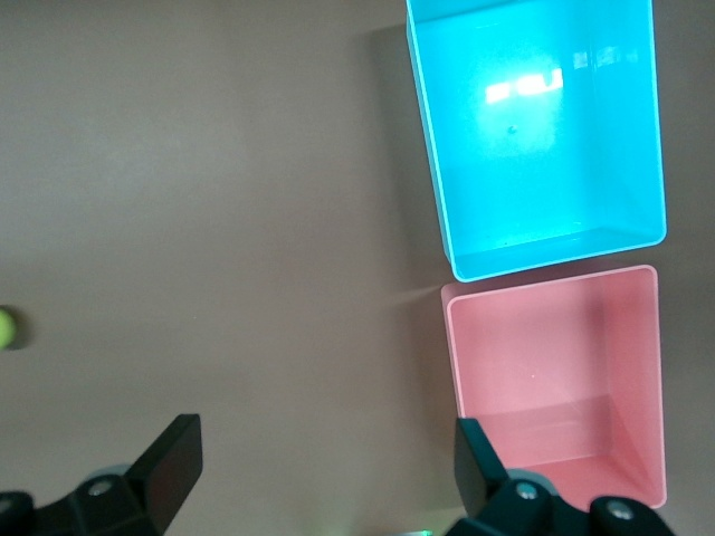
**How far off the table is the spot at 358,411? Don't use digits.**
Zero inches

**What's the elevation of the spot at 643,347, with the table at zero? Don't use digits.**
Two inches

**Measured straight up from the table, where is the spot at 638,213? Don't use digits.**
Three inches

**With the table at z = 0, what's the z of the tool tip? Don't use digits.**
Seventeen inches

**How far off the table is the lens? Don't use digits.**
Twenty-two inches

